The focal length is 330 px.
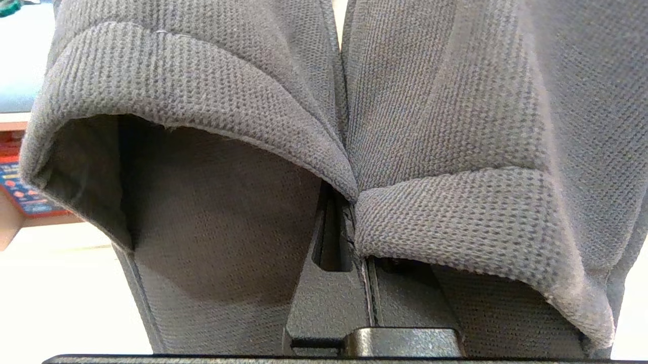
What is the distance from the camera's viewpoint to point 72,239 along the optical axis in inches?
30.83

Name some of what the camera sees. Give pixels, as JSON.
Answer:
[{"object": "slippers", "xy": [324, 127]}]
